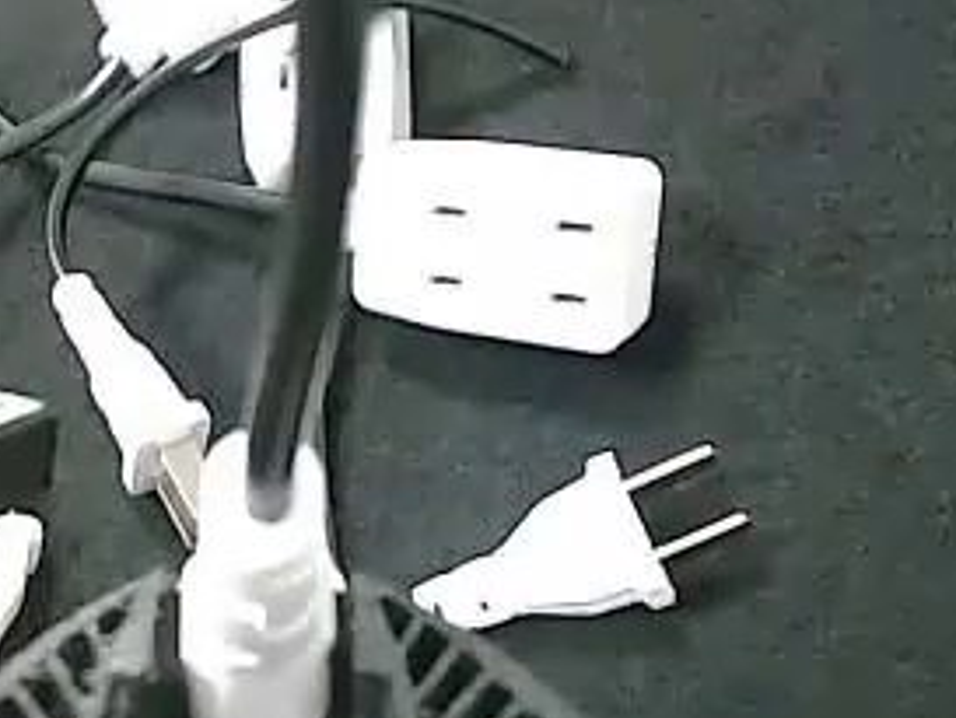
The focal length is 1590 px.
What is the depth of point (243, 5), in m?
0.320
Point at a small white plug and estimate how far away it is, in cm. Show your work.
Location: (579, 555)
Edge pixels: (543, 498), (624, 608)
Apparent size = sqrt((624 - 543)**2 + (608 - 498)**2) = 137 px
Physical size ~ 2.1 cm
Distance = focal length * physical size / apparent size = 1590 * 2.1 / 137 = 24.4 cm
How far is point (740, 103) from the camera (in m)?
0.292
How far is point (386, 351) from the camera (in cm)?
28.5
